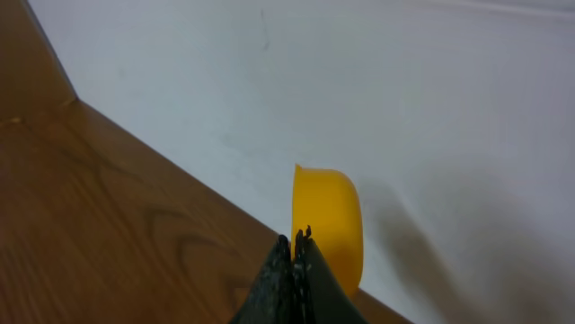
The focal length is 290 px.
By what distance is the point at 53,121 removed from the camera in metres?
0.750

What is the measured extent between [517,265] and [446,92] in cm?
15.7

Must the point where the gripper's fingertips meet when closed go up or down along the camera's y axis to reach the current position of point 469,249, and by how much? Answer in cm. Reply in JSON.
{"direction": "down", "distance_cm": 4.4}

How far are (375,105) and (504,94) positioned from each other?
88mm

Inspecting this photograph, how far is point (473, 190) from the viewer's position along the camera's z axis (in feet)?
0.745

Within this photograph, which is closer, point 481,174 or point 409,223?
point 481,174

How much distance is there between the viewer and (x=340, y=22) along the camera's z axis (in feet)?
0.745

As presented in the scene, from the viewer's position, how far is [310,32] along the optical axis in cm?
24.8

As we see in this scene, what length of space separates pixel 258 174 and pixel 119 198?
29.8cm

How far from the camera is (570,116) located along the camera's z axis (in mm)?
168

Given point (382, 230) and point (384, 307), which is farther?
point (384, 307)

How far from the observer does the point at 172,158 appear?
60.9cm

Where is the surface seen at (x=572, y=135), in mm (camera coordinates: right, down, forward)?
(171, -15, 172)

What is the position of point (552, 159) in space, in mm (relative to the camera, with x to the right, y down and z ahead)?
(171, 0, 184)

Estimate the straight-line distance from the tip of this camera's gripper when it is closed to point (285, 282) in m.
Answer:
0.022

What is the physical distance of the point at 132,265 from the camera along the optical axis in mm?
432

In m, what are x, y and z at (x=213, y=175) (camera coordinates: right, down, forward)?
(-0.127, 0.026, 0.519)

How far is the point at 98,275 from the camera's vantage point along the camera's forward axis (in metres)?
0.420

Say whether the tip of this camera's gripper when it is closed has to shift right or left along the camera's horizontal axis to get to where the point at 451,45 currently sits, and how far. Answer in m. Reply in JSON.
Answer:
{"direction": "right", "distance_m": 0.108}

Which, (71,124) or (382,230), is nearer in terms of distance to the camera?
(382,230)

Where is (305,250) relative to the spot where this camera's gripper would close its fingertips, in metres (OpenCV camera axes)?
(0.006, -0.008, -0.010)

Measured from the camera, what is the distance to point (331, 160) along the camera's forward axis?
0.309m

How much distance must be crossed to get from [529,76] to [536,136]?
0.040 meters

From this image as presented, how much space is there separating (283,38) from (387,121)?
12.2 cm

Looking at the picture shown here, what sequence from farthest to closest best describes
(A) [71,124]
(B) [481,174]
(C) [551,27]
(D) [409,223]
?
(A) [71,124] > (D) [409,223] > (B) [481,174] > (C) [551,27]

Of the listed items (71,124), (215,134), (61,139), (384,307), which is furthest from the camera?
(71,124)

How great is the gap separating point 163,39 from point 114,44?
0.573 ft
